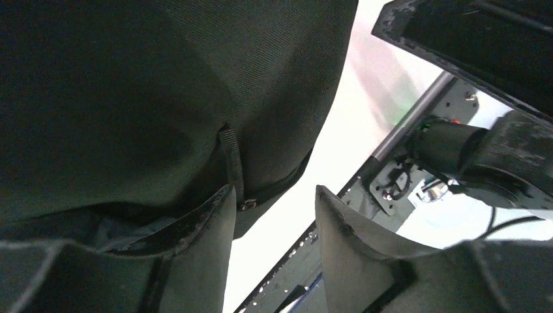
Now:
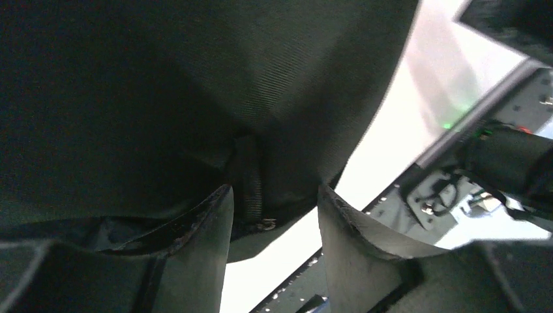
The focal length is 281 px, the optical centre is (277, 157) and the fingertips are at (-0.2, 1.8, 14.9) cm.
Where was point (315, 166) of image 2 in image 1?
[287, 152]
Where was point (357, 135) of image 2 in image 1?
[318, 124]
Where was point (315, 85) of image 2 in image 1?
[280, 87]
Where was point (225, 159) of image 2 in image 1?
[210, 149]
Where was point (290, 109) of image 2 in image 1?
[262, 107]
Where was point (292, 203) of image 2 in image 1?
[270, 184]
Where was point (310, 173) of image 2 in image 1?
[283, 158]
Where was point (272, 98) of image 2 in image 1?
[246, 98]
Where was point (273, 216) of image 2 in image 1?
[254, 196]
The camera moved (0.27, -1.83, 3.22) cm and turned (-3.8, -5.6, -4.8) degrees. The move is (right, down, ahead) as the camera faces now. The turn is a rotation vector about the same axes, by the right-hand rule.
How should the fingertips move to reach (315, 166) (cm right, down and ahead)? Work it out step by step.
Same point in image 1: (287, 152)
Lens distortion: small
Corrected for the turn = (287, 152) rotated by (3.8, 5.6, 4.8) degrees = (316, 135)
Parallax in y = 135 - 166 = -31 px
Pixels from centre = 135 - 157 = -22 px
Depth = (focal length × move down - pixels from centre × move ahead) / parallax = (281 × (-1.83) - (-22) × 3.22) / (-31) = (-514.23 - (-70.84)) / (-31) = -443.39 / (-31) = 14.3 cm
Right of the camera = (x - centre x) × depth / focal length = (315 - 277) × 14.3 / 281 = 1.9 cm
Down from the camera = (y - centre y) × depth / focal length = (166 - 157) × 14.3 / 281 = 0.5 cm
Offset = (right, down, depth) - fingertips = (1.9, 0.5, 14.3) - (-0.2, 1.8, 14.9) = (2.1, -1.3, -0.6) cm
Would closing now pinch that exact spot? maybe
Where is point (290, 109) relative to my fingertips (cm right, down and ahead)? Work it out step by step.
Same point in image 1: (262, 107)
Lens distortion: small
Corrected for the turn = (262, 107) rotated by (3.8, 5.6, 4.8) degrees = (295, 88)
Parallax in y = 88 - 109 = -21 px
Pixels from centre = 88 - 157 = -69 px
Depth = (focal length × move down - pixels from centre × move ahead) / parallax = (281 × (-1.83) - (-69) × 3.22) / (-21) = (-514.23 - (-222.18)) / (-21) = -292.05 / (-21) = 13.9 cm
Right of the camera = (x - centre x) × depth / focal length = (290 - 277) × 13.9 / 281 = 0.6 cm
Down from the camera = (y - centre y) × depth / focal length = (109 - 157) × 13.9 / 281 = -2.4 cm
Offset = (right, down, depth) - fingertips = (0.6, -2.4, 13.9) - (-0.2, 1.8, 14.9) = (0.8, -4.2, -1.0) cm
Would closing now pinch that exact spot? no
